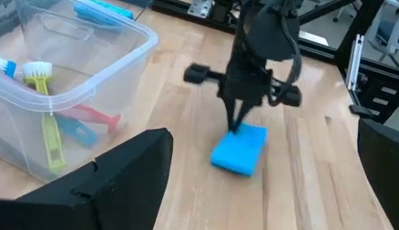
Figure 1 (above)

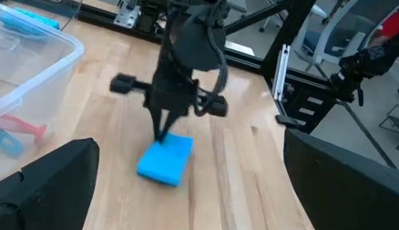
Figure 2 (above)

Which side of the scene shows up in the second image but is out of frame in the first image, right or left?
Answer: right
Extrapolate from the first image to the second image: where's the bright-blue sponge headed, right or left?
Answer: left
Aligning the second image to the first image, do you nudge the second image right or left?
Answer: right
